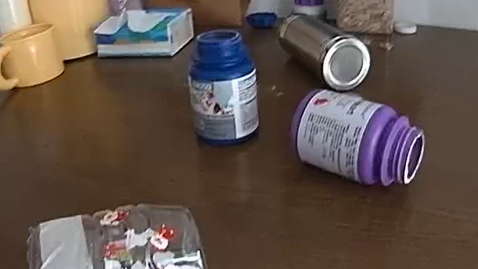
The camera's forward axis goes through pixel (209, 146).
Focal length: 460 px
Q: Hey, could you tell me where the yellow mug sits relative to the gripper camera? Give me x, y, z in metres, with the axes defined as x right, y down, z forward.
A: (-0.268, -0.140, 0.629)
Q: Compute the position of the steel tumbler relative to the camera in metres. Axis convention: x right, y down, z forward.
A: (0.135, -0.114, 0.495)
